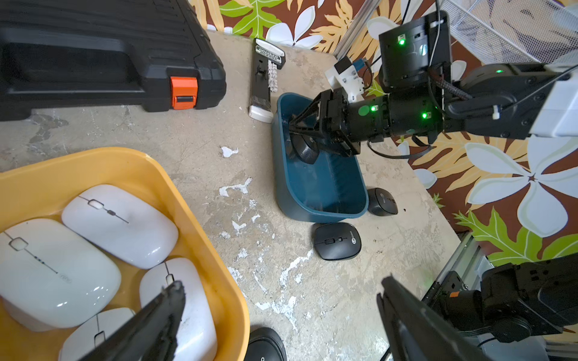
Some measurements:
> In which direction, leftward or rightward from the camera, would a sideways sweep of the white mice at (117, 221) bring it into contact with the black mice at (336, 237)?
rightward
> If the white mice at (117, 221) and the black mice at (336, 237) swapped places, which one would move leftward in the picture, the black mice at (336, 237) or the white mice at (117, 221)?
the black mice
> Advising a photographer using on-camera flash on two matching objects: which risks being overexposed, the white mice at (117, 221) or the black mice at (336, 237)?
the white mice
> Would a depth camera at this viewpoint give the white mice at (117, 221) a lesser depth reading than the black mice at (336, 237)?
yes
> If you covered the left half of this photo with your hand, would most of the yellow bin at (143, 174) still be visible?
no
